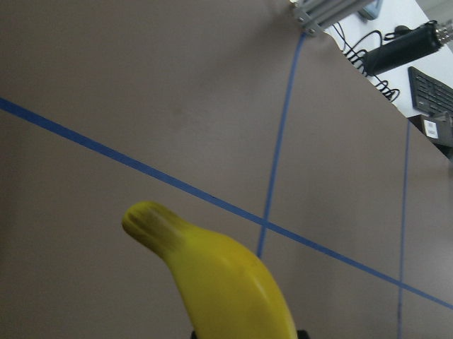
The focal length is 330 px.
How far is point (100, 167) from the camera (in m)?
0.349
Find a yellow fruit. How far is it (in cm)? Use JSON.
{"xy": [231, 296], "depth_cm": 12.2}
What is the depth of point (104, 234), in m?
0.343
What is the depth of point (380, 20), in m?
1.016
